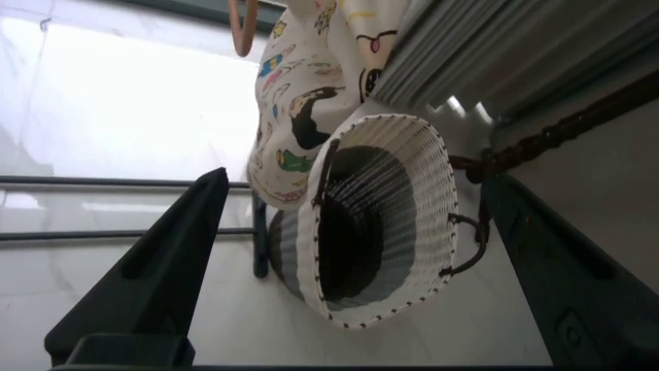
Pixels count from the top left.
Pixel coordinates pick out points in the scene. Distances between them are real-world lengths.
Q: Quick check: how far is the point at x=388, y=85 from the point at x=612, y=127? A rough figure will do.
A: 77cm
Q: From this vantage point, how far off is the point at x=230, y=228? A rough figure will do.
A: 99cm
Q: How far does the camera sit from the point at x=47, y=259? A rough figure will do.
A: 81cm
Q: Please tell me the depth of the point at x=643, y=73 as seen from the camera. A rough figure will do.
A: 106cm
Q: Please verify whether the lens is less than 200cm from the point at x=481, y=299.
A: yes
